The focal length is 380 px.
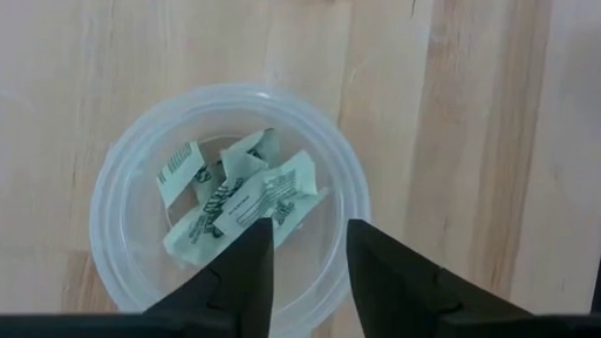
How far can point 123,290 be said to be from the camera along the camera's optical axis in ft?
0.498

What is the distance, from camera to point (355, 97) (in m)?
0.222

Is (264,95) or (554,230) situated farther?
(554,230)

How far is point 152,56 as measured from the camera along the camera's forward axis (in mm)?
191

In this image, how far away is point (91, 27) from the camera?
0.597ft

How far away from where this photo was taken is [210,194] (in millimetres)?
195

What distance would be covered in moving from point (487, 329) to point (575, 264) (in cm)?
29.0

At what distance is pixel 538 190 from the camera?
263 millimetres

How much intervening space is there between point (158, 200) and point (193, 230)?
0.083ft

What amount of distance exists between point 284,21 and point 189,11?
51mm

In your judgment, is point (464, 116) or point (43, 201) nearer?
point (43, 201)

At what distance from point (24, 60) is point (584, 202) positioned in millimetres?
354

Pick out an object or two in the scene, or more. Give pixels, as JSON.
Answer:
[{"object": "clear round bin", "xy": [111, 189]}]

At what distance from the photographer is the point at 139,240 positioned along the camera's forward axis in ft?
0.647

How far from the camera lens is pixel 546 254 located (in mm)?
271

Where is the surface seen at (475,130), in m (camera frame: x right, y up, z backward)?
(0.109, 0.024, -0.245)

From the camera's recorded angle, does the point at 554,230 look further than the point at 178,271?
Yes

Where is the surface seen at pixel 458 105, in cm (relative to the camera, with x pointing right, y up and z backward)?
(9.7, 4.0, -24.0)
